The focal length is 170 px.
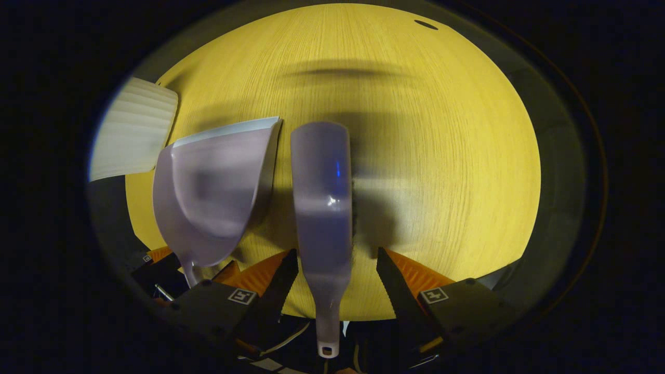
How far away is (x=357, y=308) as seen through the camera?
0.148 meters

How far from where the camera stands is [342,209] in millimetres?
98

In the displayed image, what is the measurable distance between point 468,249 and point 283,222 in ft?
0.619

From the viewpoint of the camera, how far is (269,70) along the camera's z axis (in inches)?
4.80

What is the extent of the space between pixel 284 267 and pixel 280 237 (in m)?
0.044

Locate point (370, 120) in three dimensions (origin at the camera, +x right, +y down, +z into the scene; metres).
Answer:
(0.029, -0.064, 0.119)

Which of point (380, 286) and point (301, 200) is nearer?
point (301, 200)

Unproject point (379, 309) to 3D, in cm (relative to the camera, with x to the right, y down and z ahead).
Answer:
(5.4, 15.8, 14.4)

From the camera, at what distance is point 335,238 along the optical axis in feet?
0.323

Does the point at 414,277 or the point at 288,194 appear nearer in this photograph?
the point at 414,277

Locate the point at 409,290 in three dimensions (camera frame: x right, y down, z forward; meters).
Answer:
(0.040, 0.060, 0.067)

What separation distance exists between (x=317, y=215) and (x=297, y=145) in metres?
0.049

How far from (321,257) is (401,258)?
2.26 inches

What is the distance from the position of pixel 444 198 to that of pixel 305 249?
11.9 cm

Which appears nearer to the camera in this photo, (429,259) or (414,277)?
(414,277)

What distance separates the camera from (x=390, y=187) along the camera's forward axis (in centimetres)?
12.5

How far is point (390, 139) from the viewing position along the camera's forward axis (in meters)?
0.119

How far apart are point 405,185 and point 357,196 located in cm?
4.0

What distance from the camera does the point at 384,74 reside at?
0.109 m

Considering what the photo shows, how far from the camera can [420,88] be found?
10.7 cm

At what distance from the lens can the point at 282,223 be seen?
0.463ft
